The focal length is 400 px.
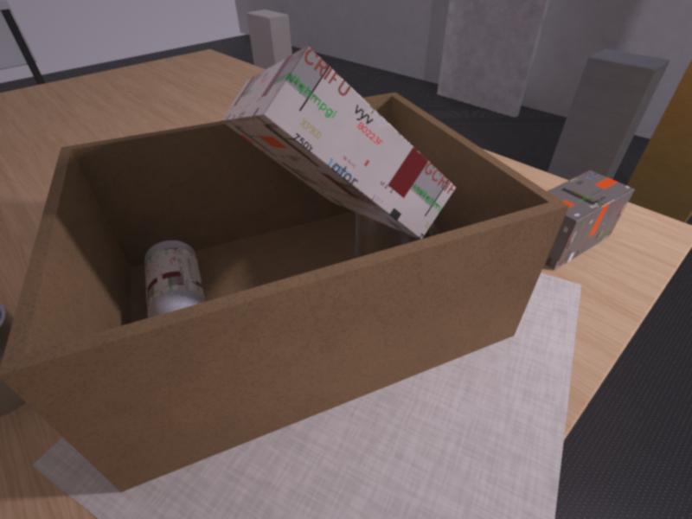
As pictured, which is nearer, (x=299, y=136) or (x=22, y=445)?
(x=299, y=136)

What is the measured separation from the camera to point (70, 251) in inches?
13.15

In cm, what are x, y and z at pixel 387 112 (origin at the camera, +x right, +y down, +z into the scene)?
(5.7, -19.8, 53.7)

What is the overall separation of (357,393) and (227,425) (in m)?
0.120

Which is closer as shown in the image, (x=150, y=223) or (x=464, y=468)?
(x=464, y=468)

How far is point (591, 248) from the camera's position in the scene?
1.798ft

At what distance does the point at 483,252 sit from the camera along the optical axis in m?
0.318

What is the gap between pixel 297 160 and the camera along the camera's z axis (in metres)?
0.353

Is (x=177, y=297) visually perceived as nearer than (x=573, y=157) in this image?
Yes

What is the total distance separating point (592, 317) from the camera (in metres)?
0.457

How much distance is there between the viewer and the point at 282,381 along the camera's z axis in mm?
318

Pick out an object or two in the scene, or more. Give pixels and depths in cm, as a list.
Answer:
- box [586,214]: 47.4 cm

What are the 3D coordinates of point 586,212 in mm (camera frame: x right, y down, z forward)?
(289, -57, 478)

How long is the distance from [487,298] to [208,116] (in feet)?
2.653

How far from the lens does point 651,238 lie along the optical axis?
56.3 centimetres

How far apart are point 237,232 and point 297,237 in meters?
0.084

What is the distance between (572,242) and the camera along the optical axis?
494mm

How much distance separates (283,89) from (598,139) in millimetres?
1905
